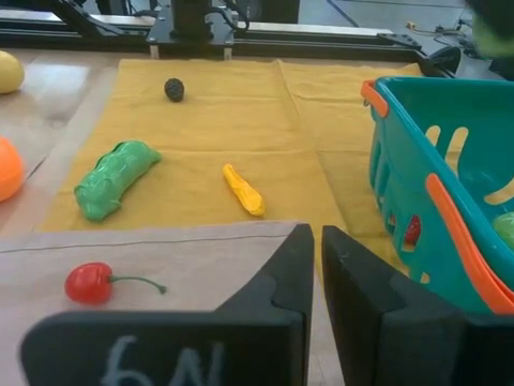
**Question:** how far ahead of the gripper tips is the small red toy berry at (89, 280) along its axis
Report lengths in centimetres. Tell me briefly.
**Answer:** Approx. 7.4 cm.

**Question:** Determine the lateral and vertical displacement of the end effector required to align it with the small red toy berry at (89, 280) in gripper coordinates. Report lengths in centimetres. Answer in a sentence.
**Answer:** The sideways and vertical offset from the gripper's axis to the small red toy berry at (89, 280) is 12.3 cm left and 6.4 cm down.

